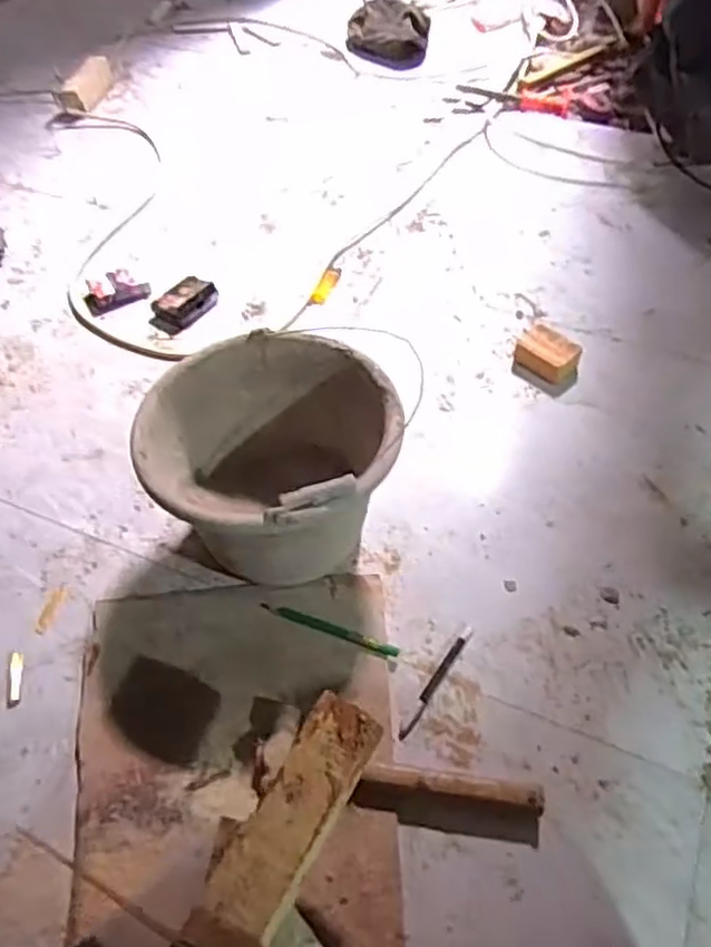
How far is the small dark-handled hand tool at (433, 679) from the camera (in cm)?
80.6
